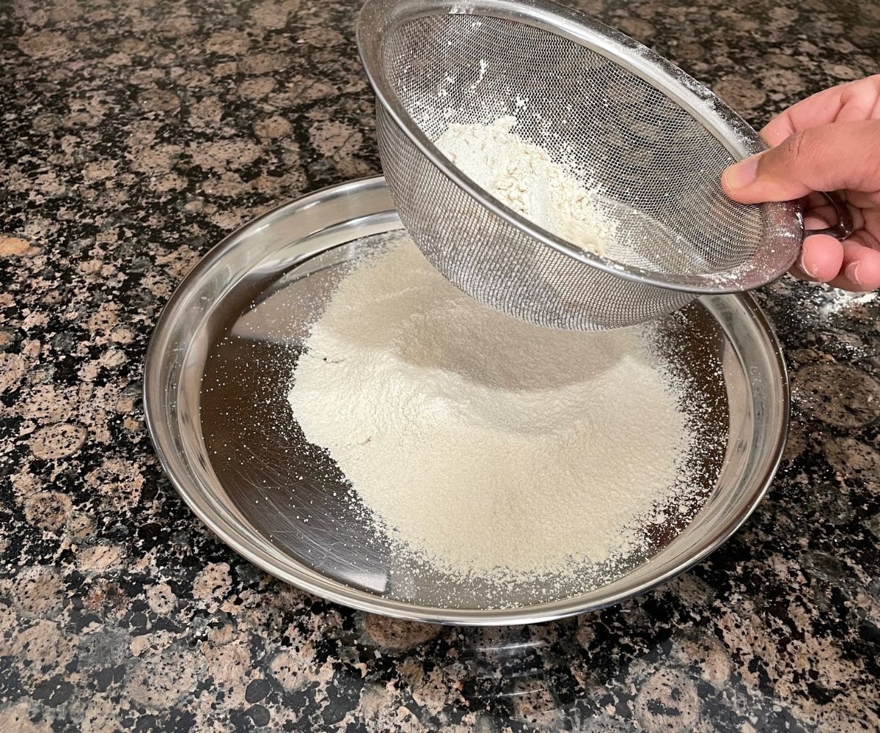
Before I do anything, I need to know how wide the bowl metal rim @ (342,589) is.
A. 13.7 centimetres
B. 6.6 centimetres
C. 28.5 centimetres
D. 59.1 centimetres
C
